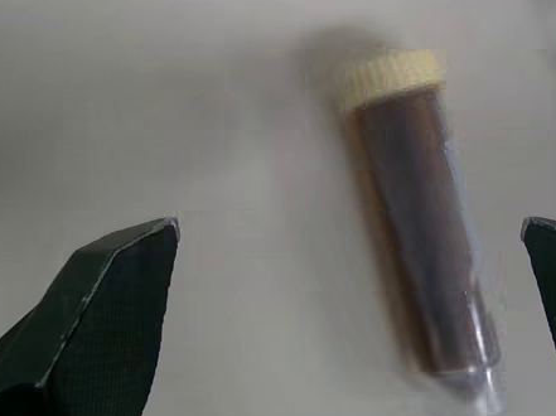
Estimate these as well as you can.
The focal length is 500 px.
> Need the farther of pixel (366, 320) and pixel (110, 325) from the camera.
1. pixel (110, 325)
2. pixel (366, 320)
2. pixel (366, 320)
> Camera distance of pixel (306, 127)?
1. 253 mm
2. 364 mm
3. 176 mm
3. 176 mm
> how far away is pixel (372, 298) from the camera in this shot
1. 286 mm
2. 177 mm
2. 177 mm
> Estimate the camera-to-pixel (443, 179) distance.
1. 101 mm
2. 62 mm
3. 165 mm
3. 165 mm
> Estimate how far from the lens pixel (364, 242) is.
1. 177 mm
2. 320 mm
1. 177 mm
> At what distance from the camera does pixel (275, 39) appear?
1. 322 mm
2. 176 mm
2. 176 mm
